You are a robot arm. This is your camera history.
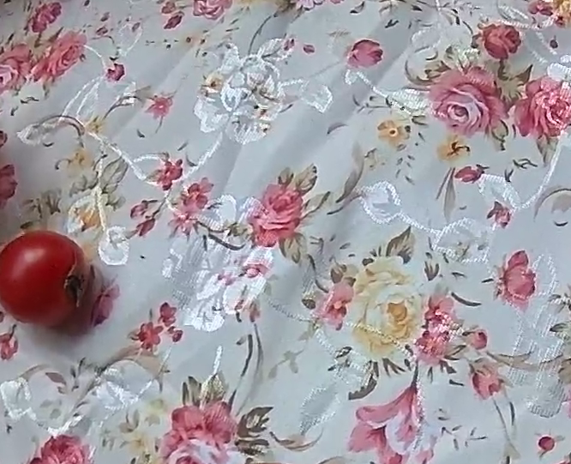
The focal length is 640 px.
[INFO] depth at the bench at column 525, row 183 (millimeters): 214
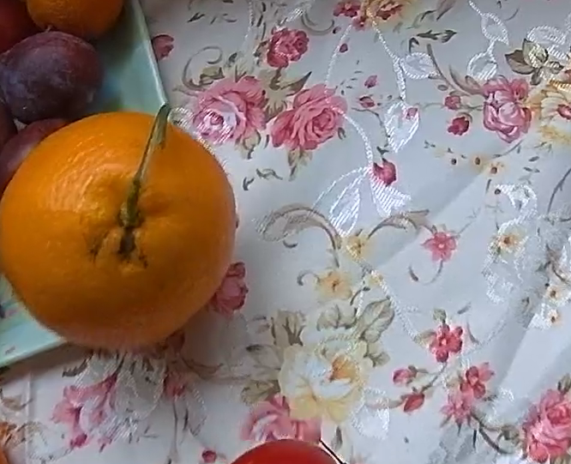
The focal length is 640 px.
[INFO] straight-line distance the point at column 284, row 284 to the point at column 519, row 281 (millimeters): 79
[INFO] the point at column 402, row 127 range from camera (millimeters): 226
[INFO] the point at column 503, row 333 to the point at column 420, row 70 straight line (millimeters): 101
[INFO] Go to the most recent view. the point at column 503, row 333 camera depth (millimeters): 201
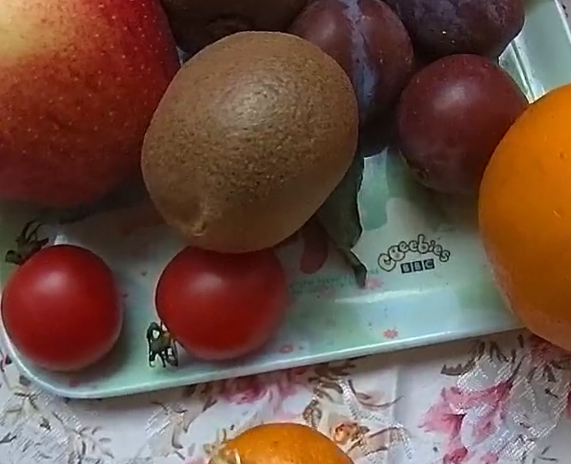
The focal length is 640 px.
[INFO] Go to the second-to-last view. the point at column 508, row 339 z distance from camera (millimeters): 201
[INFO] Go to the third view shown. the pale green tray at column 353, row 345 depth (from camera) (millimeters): 166
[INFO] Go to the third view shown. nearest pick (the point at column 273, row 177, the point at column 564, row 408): point at column 273, row 177
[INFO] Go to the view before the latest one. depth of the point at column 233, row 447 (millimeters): 198
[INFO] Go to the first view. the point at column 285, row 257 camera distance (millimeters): 214
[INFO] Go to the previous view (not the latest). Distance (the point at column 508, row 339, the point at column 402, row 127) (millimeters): 83
